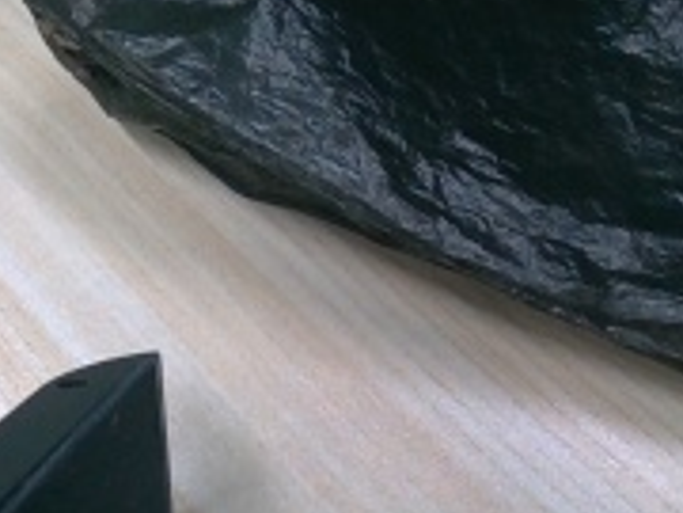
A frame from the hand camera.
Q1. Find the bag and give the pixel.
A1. x=681, y=123

